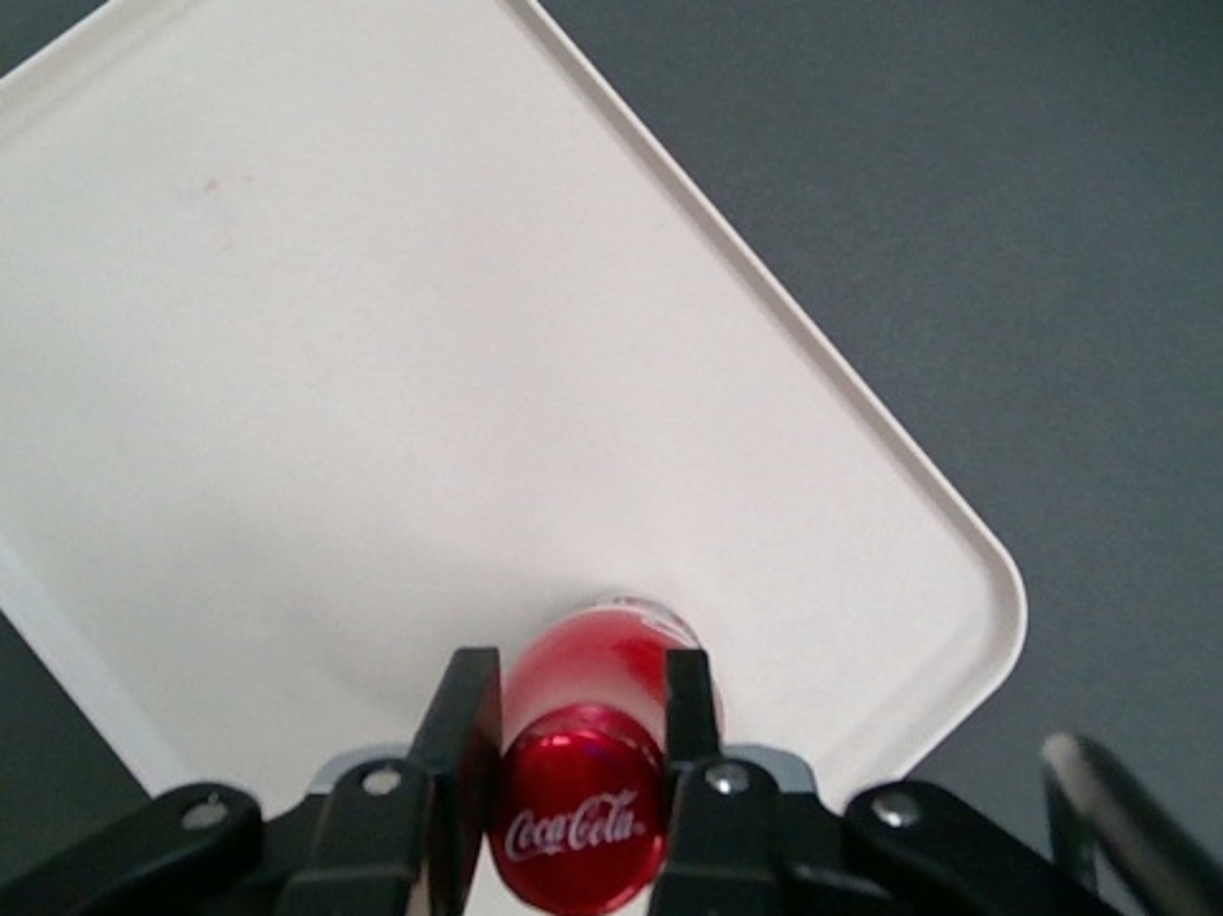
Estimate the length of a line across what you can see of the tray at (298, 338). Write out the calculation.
Real span ≈ 26.2 cm
Edges: (91, 717), (707, 200)
Span in the image = √((707 − 91)² + (717 − 200)²) = 804 px
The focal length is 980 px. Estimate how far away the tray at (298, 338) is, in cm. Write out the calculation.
Distance from the camera = focal length × real span / span in the image = 980 × 26.2 / 804 = 31.9 cm
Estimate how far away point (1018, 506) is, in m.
0.345
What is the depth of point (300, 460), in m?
0.322
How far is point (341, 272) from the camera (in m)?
0.330
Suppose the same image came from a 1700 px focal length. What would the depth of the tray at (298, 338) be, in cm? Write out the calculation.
Distance from the camera = focal length × real span / span in the image = 1700 × 26.2 / 804 = 55.4 cm
